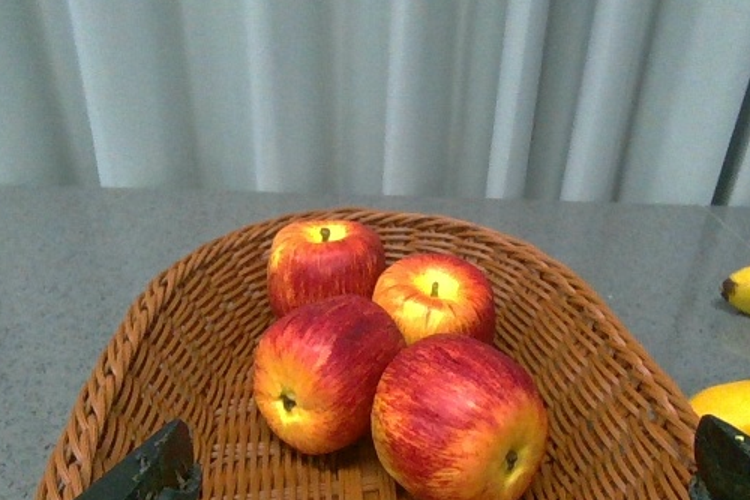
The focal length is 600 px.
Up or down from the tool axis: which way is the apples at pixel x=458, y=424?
Shift down.
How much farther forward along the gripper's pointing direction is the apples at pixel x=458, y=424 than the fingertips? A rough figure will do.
9 cm from the fingertips.
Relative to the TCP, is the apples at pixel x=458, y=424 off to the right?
Yes
